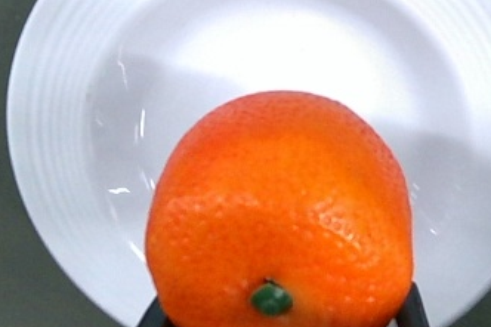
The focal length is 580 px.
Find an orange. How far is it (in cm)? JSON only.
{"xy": [281, 264], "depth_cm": 12.2}
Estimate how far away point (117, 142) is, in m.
0.247
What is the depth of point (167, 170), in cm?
13.6
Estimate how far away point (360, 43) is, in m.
0.238
